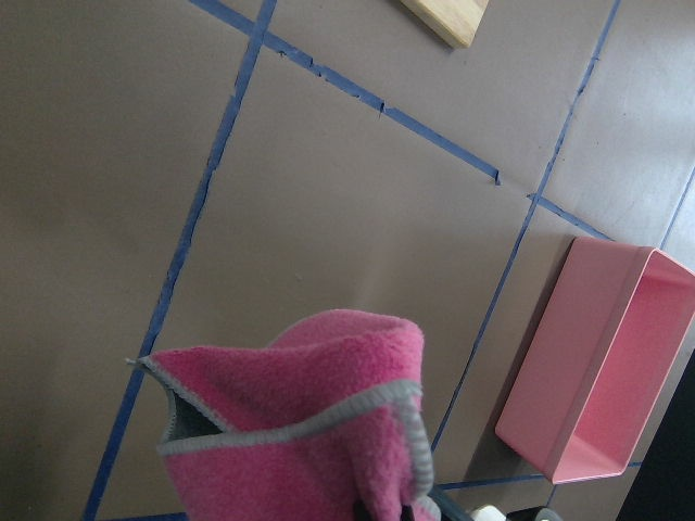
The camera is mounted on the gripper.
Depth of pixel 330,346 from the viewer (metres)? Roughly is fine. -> 0.16 m
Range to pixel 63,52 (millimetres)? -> 293 mm
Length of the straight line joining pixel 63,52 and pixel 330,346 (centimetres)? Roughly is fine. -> 25 cm
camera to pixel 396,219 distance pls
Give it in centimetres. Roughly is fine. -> 49 cm
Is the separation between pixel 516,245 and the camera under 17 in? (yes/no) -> No
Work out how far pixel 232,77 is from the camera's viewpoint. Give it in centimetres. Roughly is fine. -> 36 cm
